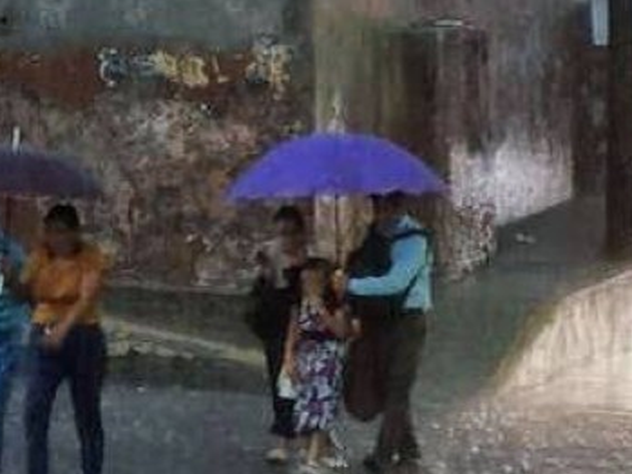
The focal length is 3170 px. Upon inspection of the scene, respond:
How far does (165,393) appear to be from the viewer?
61.9ft

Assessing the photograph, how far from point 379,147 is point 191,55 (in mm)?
6412

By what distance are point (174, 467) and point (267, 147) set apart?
6245mm

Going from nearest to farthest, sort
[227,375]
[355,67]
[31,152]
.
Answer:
1. [31,152]
2. [227,375]
3. [355,67]

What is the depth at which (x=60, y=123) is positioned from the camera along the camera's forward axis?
22.2 metres

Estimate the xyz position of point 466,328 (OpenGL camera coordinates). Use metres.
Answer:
(0.97, -0.59, -20.41)

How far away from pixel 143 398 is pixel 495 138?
25.9 ft

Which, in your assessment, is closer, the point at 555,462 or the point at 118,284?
the point at 555,462

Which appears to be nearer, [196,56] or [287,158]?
[287,158]

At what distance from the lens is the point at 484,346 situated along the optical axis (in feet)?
64.8

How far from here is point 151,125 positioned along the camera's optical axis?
2201cm

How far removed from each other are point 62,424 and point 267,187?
2.52 m

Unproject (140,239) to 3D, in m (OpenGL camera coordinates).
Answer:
(-1.23, -0.02, -22.14)

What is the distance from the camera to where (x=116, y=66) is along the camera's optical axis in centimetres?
2210

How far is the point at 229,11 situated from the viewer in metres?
21.9

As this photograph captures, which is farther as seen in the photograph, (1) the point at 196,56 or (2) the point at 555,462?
(1) the point at 196,56

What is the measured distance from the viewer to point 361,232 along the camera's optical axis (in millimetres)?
22487

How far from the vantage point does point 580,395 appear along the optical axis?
19.5 m

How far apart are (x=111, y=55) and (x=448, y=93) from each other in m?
2.97

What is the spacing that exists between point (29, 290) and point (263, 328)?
188cm

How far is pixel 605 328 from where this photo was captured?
71.4ft

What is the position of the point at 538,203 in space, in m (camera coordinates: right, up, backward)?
(1.95, 0.29, -27.80)

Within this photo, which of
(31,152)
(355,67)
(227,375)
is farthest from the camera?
(355,67)
